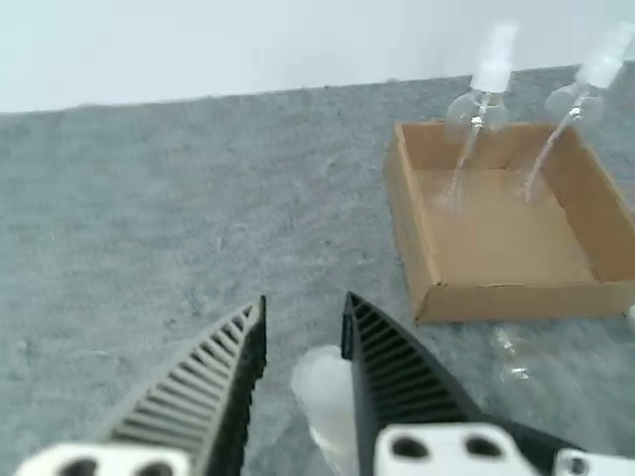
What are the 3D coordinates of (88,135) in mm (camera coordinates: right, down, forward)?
(-214, -99, 423)

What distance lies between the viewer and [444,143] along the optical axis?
1.274 feet

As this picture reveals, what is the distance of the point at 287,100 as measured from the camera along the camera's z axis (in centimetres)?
47.0

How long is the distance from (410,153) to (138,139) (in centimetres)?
25.3

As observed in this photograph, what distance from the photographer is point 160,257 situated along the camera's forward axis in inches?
13.53

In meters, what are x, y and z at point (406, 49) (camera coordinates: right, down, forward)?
(0.095, -0.202, 0.473)

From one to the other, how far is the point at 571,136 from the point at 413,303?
0.205 m

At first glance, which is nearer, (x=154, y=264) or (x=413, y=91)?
(x=154, y=264)

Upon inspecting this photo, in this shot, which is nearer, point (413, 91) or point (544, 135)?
point (544, 135)

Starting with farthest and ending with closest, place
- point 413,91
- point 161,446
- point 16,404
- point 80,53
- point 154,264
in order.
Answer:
point 413,91 → point 80,53 → point 154,264 → point 16,404 → point 161,446

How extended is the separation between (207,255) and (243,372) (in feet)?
0.835

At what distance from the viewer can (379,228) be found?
1.211 feet

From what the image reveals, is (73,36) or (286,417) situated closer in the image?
(286,417)

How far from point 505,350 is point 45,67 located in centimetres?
45.8

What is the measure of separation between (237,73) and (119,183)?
0.539 ft

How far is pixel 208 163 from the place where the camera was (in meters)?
0.409

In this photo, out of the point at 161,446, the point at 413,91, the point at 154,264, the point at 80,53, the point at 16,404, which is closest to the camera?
the point at 161,446

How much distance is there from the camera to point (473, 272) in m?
0.347

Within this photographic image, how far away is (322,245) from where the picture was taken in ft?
1.169

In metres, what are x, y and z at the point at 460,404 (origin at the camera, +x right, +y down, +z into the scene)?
(0.027, 0.031, 0.084)

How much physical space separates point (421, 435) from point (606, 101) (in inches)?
21.15

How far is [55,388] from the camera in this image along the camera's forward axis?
28.1 cm

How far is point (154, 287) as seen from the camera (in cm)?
32.7
